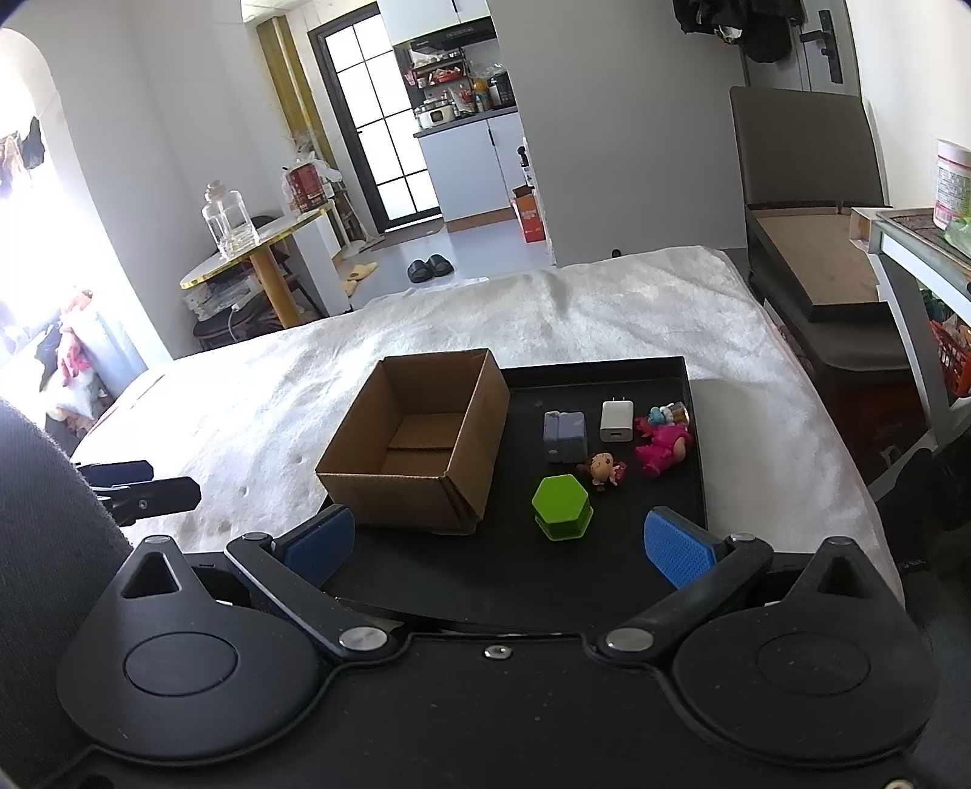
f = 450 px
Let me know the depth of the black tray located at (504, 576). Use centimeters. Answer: 38.2 cm
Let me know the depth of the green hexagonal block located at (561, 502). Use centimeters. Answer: 37.8 cm
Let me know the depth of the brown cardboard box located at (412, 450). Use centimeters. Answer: 53.7 cm
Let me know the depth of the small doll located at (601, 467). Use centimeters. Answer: 42.3 cm
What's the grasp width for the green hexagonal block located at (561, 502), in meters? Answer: 0.049 m
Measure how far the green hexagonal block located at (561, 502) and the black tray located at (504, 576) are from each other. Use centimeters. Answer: 8.6 cm
